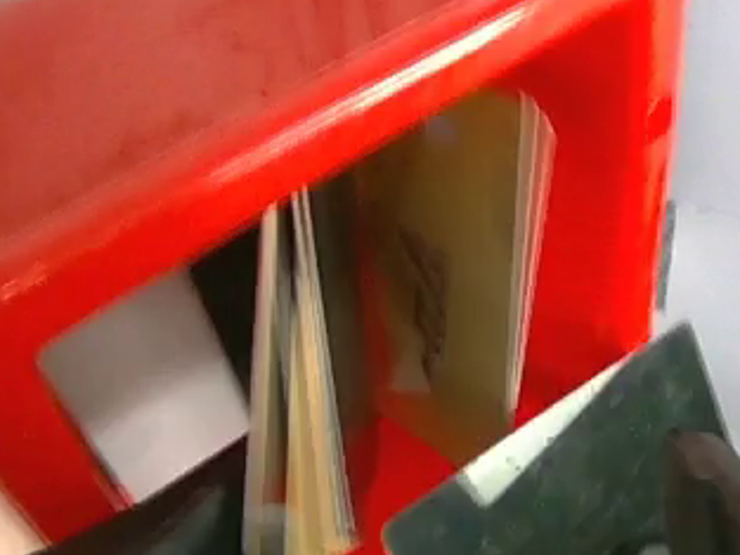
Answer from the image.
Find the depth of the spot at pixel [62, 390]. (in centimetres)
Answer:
20.4 cm
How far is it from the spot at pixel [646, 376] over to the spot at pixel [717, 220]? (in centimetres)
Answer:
40.7 cm
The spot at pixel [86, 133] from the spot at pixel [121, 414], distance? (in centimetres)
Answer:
9.9 cm
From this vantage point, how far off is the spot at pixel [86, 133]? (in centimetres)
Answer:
13.8 cm
